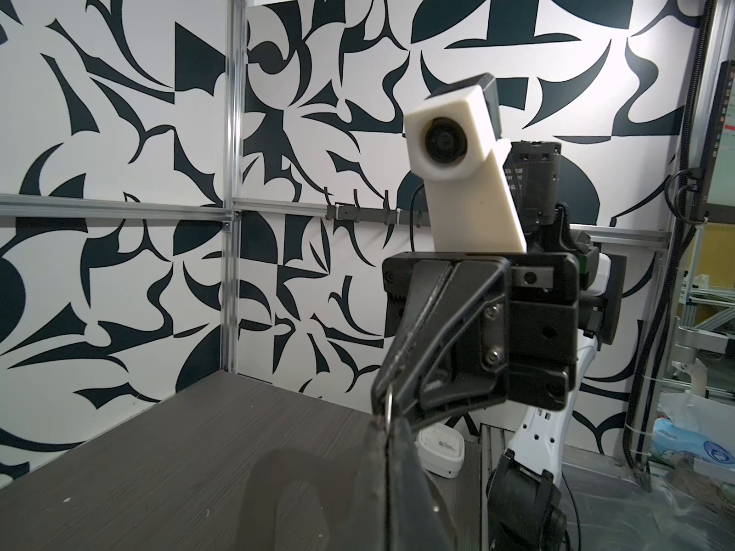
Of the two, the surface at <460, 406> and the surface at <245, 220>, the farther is the surface at <245, 220>.
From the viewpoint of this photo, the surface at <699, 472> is 21.3 in away.
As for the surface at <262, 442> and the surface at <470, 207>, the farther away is the surface at <262, 442>.
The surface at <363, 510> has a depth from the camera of 2.5 in.
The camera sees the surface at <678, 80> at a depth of 20.5 in.
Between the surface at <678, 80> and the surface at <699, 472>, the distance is 26.8 in.
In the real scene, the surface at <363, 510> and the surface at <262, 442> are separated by 26.3 in, point to point.
